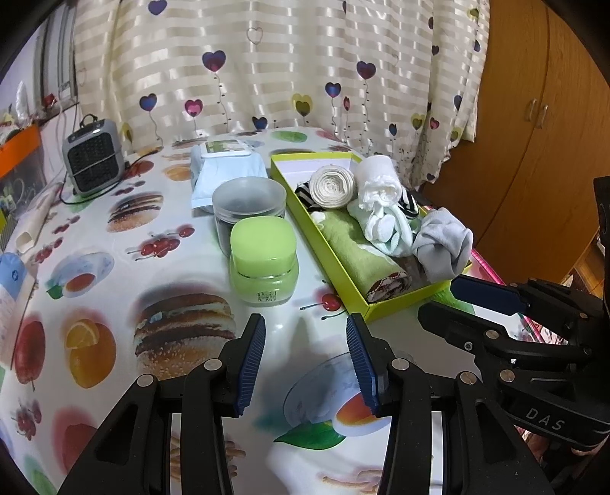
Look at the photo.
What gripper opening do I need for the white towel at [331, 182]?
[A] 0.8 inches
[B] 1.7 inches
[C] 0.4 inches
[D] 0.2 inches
B
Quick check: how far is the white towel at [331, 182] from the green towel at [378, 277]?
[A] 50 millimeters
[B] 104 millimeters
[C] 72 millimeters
B
